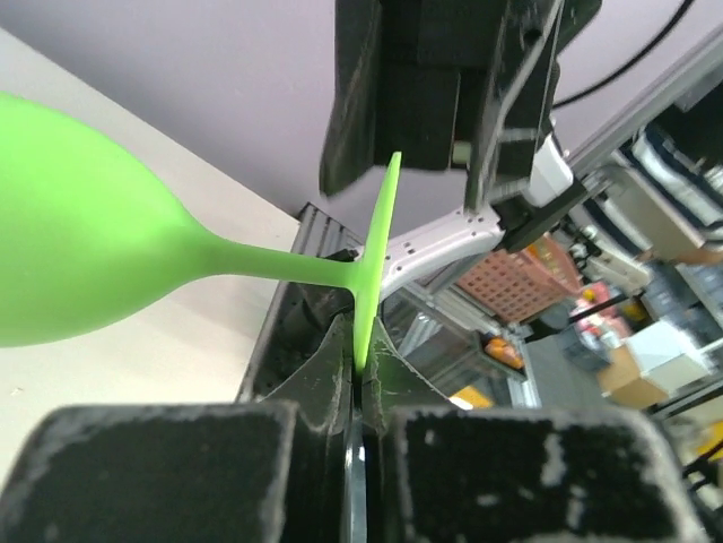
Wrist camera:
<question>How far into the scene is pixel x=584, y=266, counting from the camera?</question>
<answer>53.9 inches</answer>
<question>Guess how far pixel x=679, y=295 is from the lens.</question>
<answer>138.8 inches</answer>
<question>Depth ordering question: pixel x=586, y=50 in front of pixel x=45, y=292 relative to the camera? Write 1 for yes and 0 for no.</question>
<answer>0</answer>
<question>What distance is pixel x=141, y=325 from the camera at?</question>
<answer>18.5 inches</answer>
